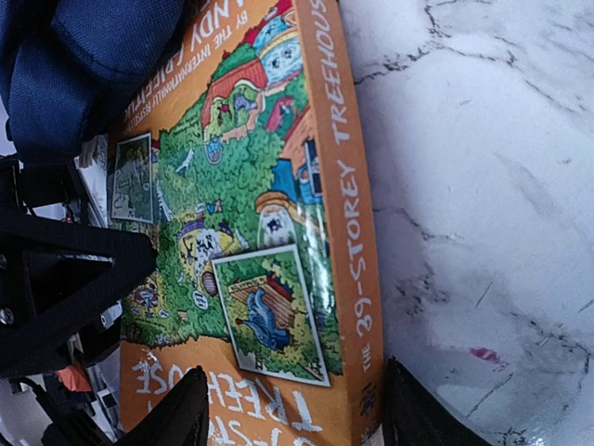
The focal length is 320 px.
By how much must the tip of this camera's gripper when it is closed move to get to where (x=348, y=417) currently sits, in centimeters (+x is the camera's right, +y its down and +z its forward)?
(1.6, 0.4, -1.6)

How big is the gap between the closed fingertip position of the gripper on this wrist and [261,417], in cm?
2.2

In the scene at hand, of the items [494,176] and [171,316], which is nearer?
[494,176]

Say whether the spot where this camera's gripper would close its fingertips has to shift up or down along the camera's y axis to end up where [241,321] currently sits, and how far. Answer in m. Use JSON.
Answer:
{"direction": "up", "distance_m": 0.020}

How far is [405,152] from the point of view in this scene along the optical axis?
0.261 feet

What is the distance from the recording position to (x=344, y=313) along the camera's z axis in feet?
0.249

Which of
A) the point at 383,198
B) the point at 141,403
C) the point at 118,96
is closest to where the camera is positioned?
the point at 383,198

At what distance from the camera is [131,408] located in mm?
144

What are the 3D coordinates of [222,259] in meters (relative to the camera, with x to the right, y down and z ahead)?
(-0.022, 0.012, 0.101)

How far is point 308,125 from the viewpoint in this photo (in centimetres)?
7.2

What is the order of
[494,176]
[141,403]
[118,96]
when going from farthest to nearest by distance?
1. [141,403]
2. [118,96]
3. [494,176]

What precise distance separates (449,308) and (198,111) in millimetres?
98

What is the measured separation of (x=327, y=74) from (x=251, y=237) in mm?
48

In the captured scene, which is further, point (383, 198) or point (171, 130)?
point (171, 130)

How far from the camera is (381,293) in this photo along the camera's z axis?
9.1 cm

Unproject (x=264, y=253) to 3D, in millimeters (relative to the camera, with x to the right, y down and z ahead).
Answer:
(-7, 9, 88)

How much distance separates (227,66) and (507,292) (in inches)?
3.92

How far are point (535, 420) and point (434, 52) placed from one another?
107 mm

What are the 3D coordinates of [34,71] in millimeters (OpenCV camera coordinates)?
(-95, -56, 84)

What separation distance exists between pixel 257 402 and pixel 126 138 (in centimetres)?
13.0

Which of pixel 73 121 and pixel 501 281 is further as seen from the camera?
pixel 73 121

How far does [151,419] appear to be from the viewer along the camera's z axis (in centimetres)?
6.2

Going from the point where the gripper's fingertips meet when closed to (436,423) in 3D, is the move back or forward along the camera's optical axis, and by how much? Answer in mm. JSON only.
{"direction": "back", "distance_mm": 36}

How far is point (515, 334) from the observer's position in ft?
0.215

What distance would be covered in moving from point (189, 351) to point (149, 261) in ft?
0.137

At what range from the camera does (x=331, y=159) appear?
0.242 ft

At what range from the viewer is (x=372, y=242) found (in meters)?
0.083
